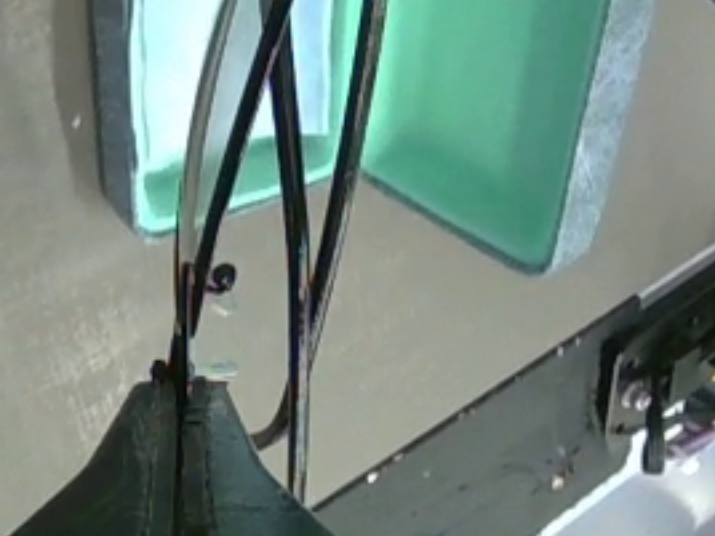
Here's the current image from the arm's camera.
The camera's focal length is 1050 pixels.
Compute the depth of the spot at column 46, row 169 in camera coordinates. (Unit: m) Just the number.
0.238
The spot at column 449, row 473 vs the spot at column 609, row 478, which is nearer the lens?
spot at column 449, row 473
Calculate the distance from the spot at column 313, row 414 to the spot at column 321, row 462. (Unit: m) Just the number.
0.027
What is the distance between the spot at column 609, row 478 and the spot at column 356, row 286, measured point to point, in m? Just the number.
0.266
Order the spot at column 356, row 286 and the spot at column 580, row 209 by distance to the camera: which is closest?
spot at column 580, row 209
